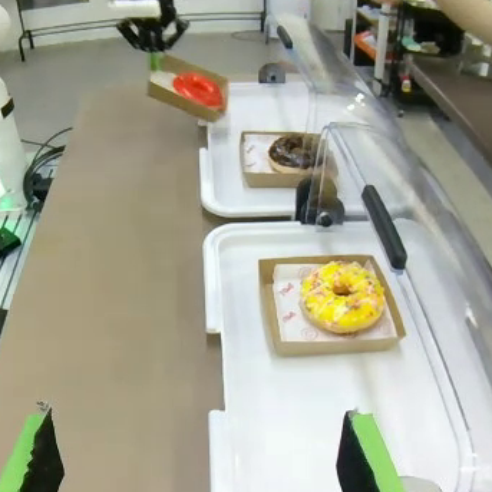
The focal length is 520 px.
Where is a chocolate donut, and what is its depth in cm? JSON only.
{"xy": [293, 152], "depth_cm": 78.7}
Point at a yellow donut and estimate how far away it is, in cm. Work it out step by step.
Location: (343, 300)
Endpoints: (301, 297), (385, 297)
Span in the image = 385 - 301 = 84 px
Real span ≈ 9.4 cm
Depth = focal length * real span / span in the image = 520 * 9.4 / 84 = 58.2 cm
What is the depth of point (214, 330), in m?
0.539
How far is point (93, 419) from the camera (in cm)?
49.9
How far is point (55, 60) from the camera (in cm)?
362.6
